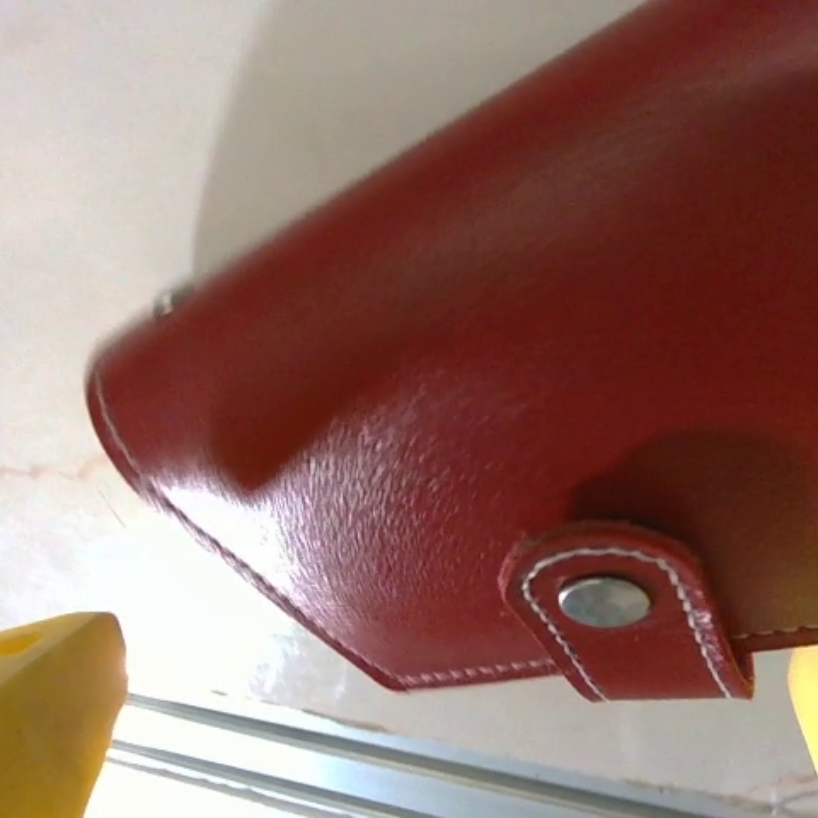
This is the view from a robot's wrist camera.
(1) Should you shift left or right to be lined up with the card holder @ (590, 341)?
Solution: Confirmed: right.
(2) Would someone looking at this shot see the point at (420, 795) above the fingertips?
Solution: No.
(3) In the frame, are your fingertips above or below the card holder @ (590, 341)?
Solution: The fingertips appear below the card holder @ (590, 341) in the frame.
